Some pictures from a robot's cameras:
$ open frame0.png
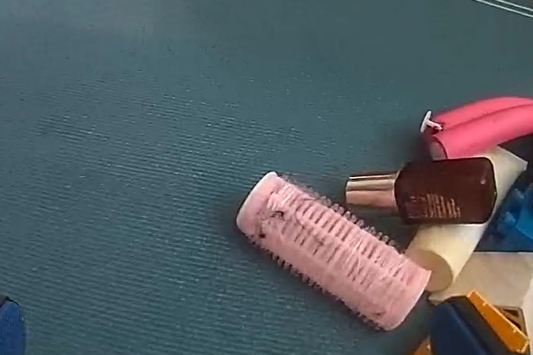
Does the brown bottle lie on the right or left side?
right
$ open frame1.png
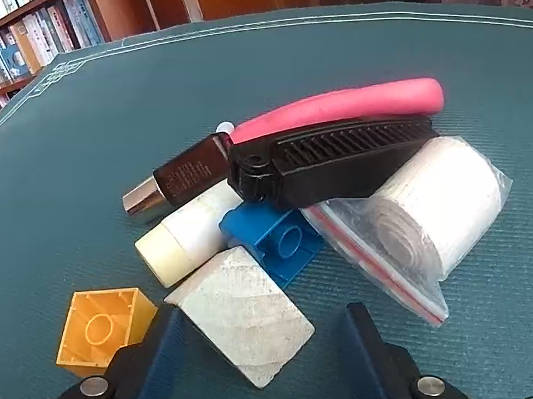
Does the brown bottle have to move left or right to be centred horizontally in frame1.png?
right
